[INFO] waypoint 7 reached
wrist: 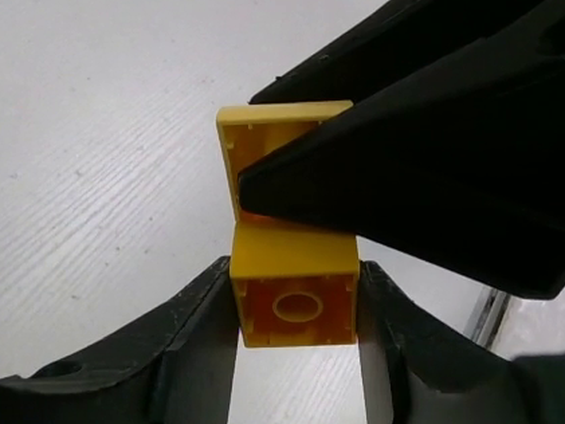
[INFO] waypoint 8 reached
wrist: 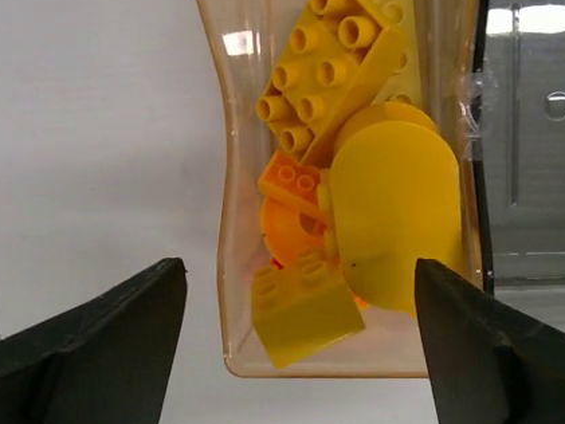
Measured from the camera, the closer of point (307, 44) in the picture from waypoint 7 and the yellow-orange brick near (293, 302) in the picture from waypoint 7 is the yellow-orange brick near (293, 302) in the picture from waypoint 7.
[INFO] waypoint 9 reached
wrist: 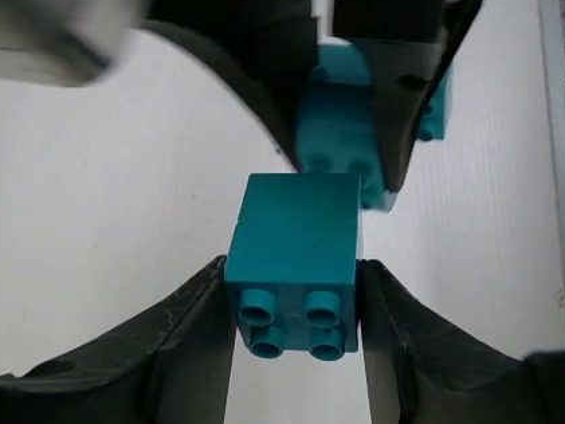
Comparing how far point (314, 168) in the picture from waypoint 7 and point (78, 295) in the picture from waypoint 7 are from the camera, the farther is point (78, 295) in the picture from waypoint 7.
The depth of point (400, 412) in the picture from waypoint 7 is 0.07 meters.
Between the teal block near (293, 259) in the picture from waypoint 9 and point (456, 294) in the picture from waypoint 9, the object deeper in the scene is point (456, 294) in the picture from waypoint 9.
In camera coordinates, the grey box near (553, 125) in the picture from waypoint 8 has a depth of 0.20 meters.
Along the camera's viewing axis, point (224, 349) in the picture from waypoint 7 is 0.12 meters out.
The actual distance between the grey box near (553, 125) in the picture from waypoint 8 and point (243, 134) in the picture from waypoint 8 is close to 0.12 meters.
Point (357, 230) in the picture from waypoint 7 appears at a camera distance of 0.13 meters.
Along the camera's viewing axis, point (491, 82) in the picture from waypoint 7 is 0.09 meters out.
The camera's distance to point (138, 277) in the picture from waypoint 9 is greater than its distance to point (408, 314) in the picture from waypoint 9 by 0.33 meters.
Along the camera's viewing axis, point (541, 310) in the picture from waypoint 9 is 0.34 meters out.
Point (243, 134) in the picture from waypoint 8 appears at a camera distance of 0.18 meters.
